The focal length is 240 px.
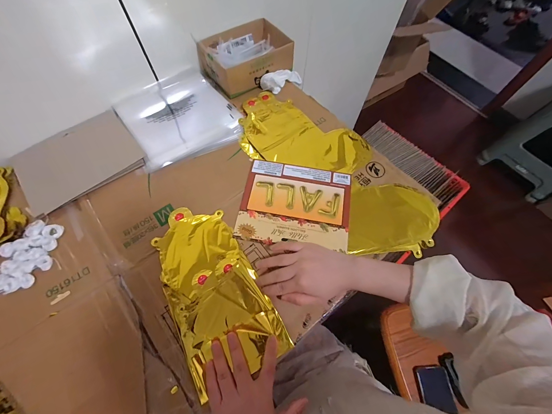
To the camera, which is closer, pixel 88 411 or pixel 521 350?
pixel 521 350

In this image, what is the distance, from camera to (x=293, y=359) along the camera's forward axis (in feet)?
1.599

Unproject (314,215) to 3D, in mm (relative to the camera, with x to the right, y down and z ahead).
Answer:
(69, 16, 430)

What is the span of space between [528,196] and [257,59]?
1.885 m

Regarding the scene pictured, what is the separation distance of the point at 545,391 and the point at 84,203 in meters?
0.648

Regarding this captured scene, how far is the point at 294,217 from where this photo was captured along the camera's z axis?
429 millimetres

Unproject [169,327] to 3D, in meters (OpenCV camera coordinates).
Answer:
(-0.154, 0.174, 0.355)

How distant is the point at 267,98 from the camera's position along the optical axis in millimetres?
552

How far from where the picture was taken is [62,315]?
0.356m

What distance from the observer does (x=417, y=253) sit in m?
0.419

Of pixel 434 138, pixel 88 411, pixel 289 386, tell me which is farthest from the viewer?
pixel 434 138

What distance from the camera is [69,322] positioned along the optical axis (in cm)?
35.1

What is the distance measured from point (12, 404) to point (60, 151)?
1.315ft

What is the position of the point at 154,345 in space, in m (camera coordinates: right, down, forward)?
(-0.172, 0.196, 0.347)

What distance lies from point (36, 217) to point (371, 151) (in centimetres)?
62.8

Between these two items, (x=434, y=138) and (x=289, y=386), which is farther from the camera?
(x=434, y=138)

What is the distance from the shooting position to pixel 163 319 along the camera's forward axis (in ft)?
1.175

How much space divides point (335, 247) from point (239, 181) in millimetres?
213

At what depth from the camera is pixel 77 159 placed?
49.5 centimetres

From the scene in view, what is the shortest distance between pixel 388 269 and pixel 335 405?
228mm

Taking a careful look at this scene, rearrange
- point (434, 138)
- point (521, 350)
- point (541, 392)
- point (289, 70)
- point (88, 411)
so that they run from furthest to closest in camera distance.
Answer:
point (434, 138) → point (289, 70) → point (88, 411) → point (521, 350) → point (541, 392)

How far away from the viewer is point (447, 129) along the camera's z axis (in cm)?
158.5
